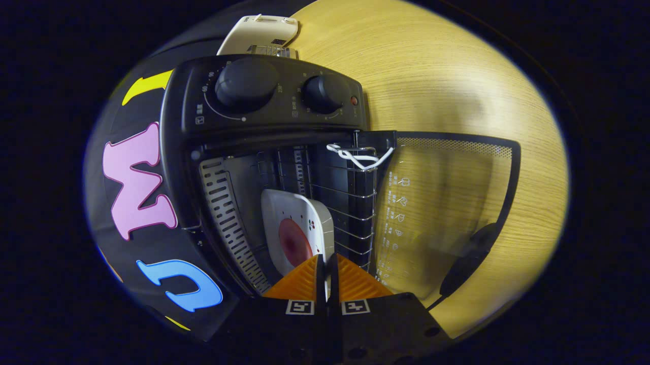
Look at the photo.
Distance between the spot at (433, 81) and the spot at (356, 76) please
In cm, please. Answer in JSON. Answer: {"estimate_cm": 9.9}
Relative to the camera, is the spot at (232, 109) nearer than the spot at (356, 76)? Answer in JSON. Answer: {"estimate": true}
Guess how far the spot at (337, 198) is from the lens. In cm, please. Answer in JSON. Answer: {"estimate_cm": 16.5}
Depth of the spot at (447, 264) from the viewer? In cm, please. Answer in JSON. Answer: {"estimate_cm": 13.7}
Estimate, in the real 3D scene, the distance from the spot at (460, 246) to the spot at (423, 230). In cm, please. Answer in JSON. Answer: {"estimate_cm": 5.5}
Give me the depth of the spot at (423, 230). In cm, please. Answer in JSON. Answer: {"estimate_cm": 15.6}
